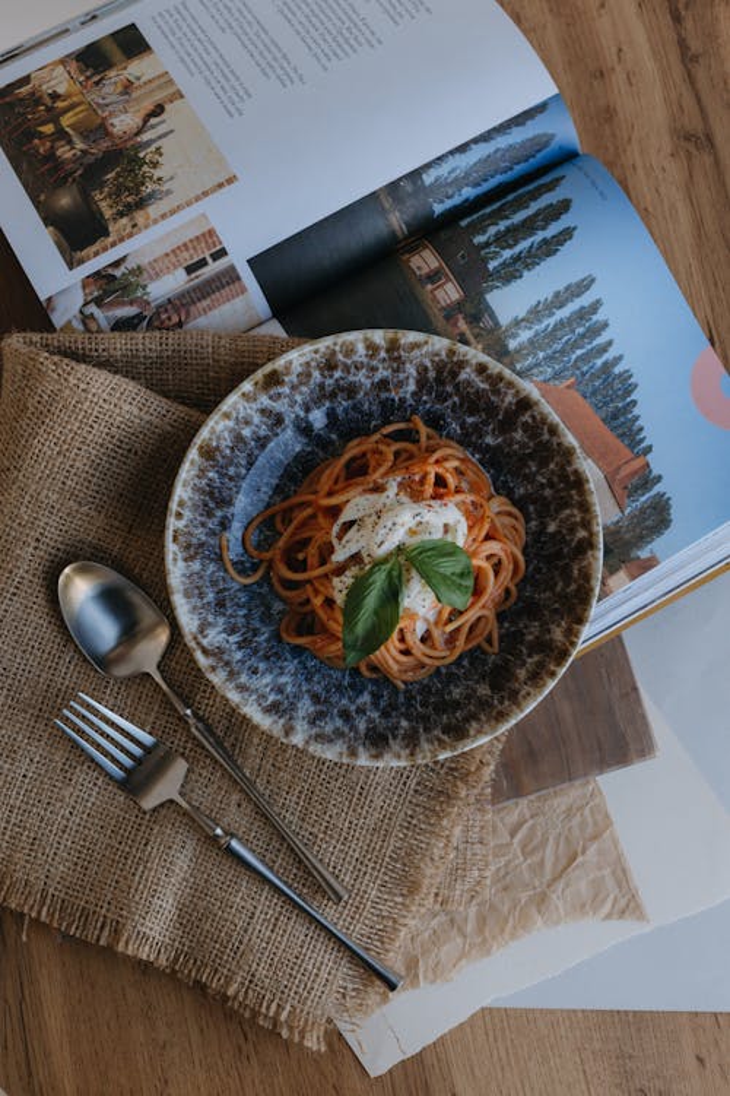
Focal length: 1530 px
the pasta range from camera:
722 mm
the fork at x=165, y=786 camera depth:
763 mm
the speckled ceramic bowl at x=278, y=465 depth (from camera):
764 mm
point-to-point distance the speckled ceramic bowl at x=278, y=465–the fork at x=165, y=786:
170 mm
